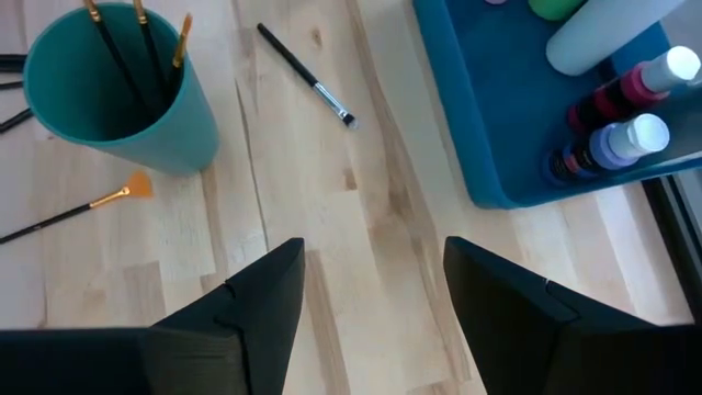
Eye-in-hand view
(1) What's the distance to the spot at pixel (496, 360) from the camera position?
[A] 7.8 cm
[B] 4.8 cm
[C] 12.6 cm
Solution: [A]
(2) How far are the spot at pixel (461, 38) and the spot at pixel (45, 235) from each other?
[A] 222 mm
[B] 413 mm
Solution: [B]
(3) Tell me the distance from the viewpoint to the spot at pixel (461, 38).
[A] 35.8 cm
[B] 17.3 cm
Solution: [A]
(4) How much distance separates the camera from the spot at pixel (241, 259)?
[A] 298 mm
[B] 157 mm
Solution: [A]
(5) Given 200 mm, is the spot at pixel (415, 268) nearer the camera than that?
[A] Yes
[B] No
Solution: [B]
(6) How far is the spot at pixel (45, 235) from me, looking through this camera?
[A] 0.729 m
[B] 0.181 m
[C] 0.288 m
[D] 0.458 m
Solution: [C]
